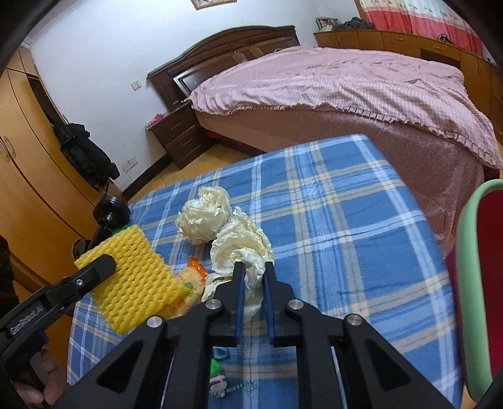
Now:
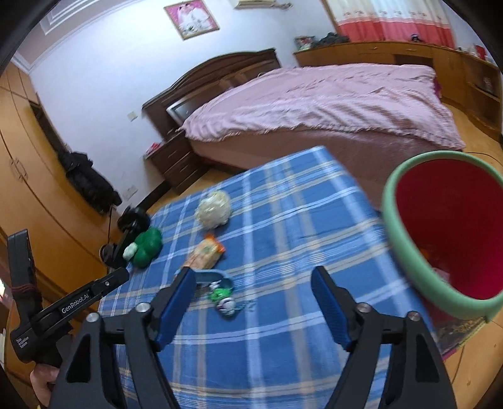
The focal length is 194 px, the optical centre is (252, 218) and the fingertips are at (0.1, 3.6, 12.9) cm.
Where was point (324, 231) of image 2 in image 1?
[377, 287]
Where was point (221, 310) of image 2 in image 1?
[208, 392]
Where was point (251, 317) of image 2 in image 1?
[250, 404]
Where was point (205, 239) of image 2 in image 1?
[189, 266]
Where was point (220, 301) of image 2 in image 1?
[206, 380]
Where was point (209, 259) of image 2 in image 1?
[192, 304]
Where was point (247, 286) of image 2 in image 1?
[248, 360]
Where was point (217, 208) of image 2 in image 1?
[207, 219]
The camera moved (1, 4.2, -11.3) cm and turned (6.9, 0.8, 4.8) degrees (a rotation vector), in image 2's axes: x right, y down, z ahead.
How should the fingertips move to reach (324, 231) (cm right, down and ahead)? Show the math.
Match in image 1: (377, 287)
Lens distortion: too large to triangulate
Estimated depth ≈ 22.4 cm
Right of the camera ≈ 8.8 cm
Down from the camera ≈ 1.6 cm
From the fingertips = (right, down, depth) - fingertips = (8.8, 1.6, 22.4) - (0.1, 3.6, 12.9) = (8.7, -2.0, 9.5) cm
Would closing now pinch that exact spot? no
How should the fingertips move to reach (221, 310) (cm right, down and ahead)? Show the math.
Match in image 1: (208, 392)
Lens distortion: too large to triangulate
Estimated depth ≈ 19.4 cm
Right of the camera ≈ -3.4 cm
Down from the camera ≈ 10.1 cm
From the fingertips = (right, down, depth) - fingertips = (-3.4, 10.1, 19.4) - (0.1, 3.6, 12.9) = (-3.5, 6.5, 6.5) cm
Would closing now pinch that exact spot? no
